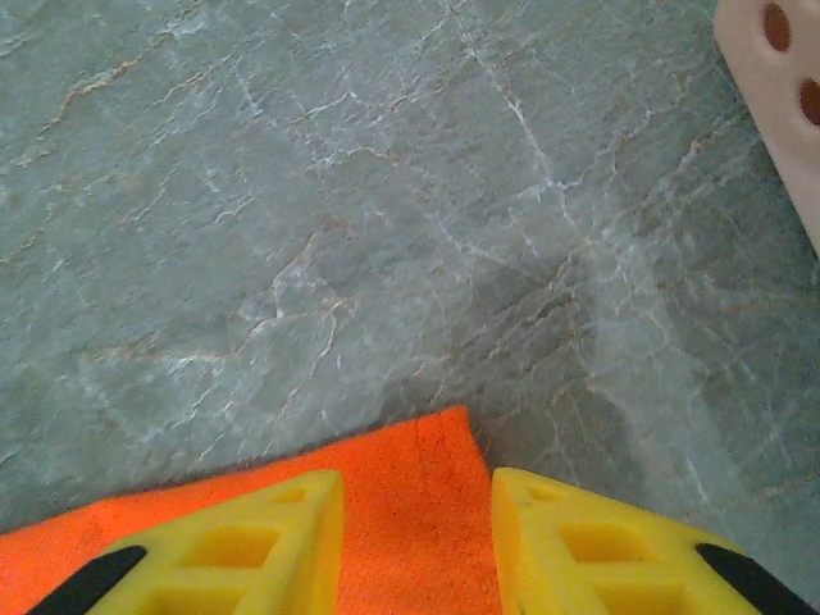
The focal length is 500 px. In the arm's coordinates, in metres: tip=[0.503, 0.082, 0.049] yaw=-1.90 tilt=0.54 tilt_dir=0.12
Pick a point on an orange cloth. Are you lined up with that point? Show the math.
Orange cloth: at (417, 556)
Where the gripper would land: (443, 456)
Error right in the picture ≈ -0.006 m
Error up in the picture ≈ -0.024 m
Picture right, in the arm's axes = (cos(yaw), sin(yaw)) = (cos(-1.90), sin(-1.90)) = (-0.323, -0.946)
Picture up, in the arm's axes = (-sin(yaw), cos(yaw)) = (0.946, -0.323)
Move = error right × picture right + error up × picture up = -0.006 × (-0.323, -0.946) + (-0.024) × (0.946, -0.323) = (-0.021, 0.013) m
Goal = tip + move = (0.503, 0.082) + (-0.021, 0.013) = (0.482, 0.095) m
Distance to move = √((-0.021)² + 0.013²) = 0.025 m
Lined up (within 0.02 m)? 0.025 ≥ 0.02, so no
